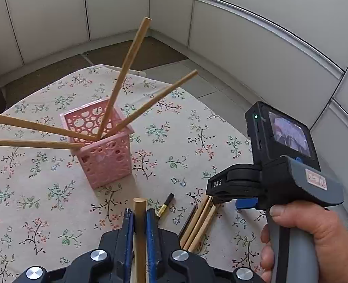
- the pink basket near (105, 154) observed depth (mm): 242
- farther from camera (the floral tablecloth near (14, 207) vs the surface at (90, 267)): floral tablecloth near (14, 207)
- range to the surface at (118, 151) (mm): 254
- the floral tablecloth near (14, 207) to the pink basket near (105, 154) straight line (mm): 188
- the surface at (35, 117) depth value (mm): 364
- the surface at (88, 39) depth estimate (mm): 1048
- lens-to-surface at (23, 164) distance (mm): 296
